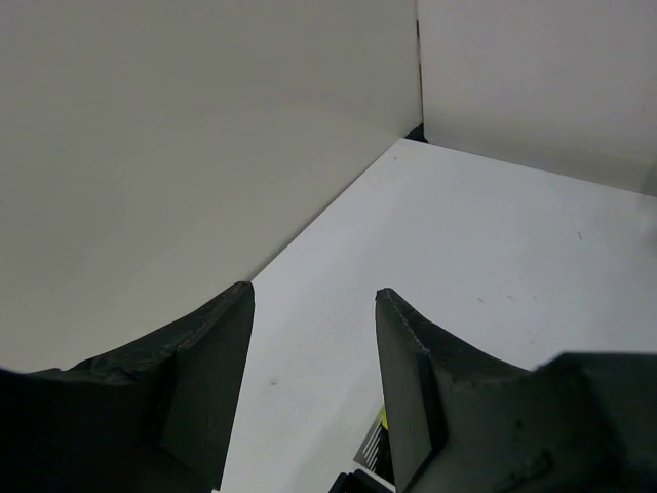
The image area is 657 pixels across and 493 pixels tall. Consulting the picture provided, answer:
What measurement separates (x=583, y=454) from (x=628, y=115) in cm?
72.1

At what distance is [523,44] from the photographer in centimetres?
60.9

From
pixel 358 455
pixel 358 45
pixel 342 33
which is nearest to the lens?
pixel 358 455

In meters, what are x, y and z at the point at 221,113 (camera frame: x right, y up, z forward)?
(-0.124, 0.157, 0.462)

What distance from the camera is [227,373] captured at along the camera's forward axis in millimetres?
115

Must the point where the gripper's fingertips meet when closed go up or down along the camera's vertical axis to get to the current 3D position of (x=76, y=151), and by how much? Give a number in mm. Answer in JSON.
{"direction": "up", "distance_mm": 105}

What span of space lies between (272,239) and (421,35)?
1.459 ft

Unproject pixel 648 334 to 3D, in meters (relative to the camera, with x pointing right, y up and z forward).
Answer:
(0.354, -0.093, 0.442)

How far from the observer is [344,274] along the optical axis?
586mm

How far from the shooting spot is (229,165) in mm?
500

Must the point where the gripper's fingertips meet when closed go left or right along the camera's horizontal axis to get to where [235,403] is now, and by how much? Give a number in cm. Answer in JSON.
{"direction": "left", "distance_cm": 2.3}

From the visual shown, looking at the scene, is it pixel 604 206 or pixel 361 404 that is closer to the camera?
pixel 361 404

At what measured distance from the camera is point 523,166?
67.6 cm

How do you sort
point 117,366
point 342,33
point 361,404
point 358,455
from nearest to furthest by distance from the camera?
point 117,366, point 358,455, point 361,404, point 342,33

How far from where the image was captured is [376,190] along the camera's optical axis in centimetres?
70.5

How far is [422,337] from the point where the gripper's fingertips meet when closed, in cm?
6.2

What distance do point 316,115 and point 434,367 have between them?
0.560m

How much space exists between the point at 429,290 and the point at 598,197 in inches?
11.96

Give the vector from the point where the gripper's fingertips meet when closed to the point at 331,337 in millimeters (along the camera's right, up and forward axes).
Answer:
(9, -95, 368)

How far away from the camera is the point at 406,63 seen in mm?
716

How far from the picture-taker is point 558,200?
0.605 metres

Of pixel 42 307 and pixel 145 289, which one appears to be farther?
pixel 145 289

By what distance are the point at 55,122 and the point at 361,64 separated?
17.40 inches

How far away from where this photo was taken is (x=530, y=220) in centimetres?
59.1

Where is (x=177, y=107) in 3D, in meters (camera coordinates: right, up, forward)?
(-0.158, 0.149, 0.417)

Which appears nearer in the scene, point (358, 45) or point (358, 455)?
point (358, 455)

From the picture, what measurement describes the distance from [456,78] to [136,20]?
54.8 centimetres
